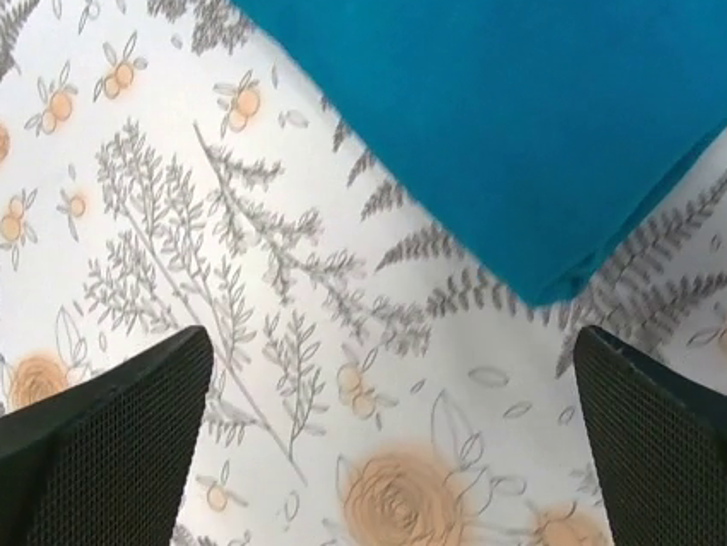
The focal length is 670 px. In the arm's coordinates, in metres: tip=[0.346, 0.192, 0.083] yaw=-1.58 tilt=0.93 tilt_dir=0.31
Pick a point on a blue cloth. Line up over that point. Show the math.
Blue cloth: pixel (539, 17)
Where the gripper would land: (477, 315)
Gap right in the picture ≈ 0.024 m
Gap up in the picture ≈ 0.082 m
Picture right, in the arm's axes = (cos(yaw), sin(yaw)) = (cos(-1.58), sin(-1.58)) = (-0.009, -1.000)
Picture up, in the arm's axes = (-sin(yaw), cos(yaw)) = (1.000, -0.009)
Move = gap right × picture right + gap up × picture up = 0.024 × (-0.009, -1.000) + 0.082 × (1.000, -0.009) = (0.082, -0.025) m
New position = tip + move = (0.346, 0.192) + (0.082, -0.025) = (0.428, 0.167) m
Distance to move = √(0.082² + (-0.025)²) = 0.086 m
Lined up before moving (within 0.02 m)? 0.086 ≥ 0.02, so no
